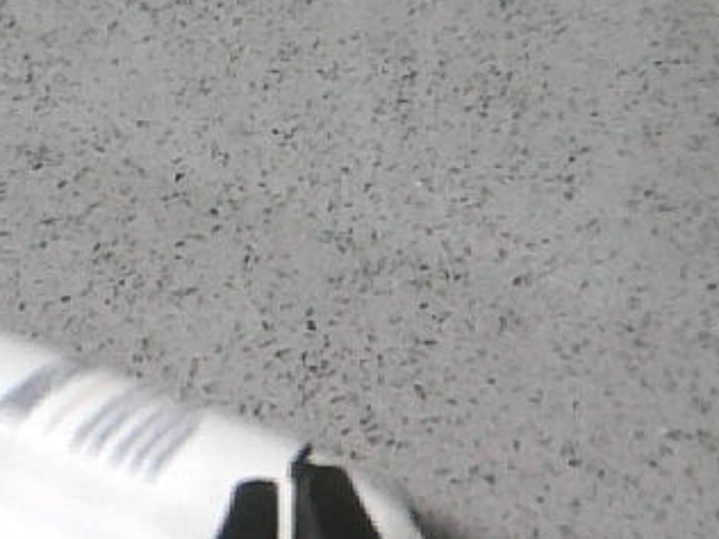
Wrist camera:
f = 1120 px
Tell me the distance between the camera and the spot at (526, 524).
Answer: 25.0 cm
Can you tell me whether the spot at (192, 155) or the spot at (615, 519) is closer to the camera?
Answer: The spot at (615, 519)
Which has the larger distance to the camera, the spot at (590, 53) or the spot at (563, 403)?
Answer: The spot at (590, 53)
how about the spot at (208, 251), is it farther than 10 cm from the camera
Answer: Yes
